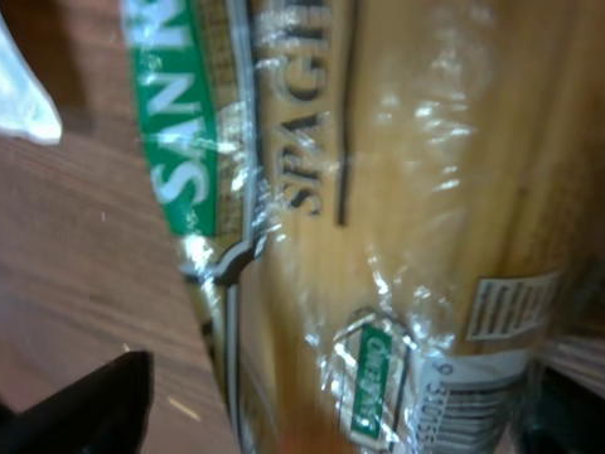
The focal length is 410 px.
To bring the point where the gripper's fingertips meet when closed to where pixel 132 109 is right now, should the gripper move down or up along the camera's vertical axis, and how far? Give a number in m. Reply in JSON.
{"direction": "up", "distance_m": 0.073}

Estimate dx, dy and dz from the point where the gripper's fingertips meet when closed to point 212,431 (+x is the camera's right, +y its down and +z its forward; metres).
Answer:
(-0.051, 0.068, 0.112)

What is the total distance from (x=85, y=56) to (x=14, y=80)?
2.2 centimetres

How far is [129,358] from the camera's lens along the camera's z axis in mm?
90

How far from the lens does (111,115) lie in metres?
0.14

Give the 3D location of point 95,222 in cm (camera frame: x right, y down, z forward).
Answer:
(-8.7, -0.2, 17.7)

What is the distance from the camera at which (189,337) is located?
17.9 centimetres

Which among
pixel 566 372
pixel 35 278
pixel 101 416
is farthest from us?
pixel 35 278

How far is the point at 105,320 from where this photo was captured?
211 mm

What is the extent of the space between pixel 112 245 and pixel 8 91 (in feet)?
0.22

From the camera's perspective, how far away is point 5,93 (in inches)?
5.49

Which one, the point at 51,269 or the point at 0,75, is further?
the point at 51,269

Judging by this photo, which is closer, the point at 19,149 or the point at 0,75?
the point at 0,75

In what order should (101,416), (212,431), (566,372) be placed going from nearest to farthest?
(101,416) → (566,372) → (212,431)

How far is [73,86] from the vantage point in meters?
0.15

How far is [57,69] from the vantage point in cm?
14.7

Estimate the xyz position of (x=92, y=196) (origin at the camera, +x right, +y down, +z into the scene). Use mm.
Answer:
(-84, -12, 170)

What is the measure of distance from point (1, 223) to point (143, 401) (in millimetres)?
179

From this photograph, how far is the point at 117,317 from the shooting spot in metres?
0.20

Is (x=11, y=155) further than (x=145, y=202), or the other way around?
(x=11, y=155)

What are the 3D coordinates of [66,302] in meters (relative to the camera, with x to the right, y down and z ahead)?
(-0.124, 0.040, 0.223)

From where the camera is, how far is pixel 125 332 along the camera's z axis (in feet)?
0.68

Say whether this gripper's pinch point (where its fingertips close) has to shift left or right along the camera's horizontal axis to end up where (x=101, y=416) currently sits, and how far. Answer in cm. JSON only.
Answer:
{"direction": "left", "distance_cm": 4.3}

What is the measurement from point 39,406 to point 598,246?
112 millimetres

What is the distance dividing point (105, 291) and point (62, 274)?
0.103 ft

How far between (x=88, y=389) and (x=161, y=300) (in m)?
0.10

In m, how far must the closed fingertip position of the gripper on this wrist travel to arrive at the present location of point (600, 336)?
0.07
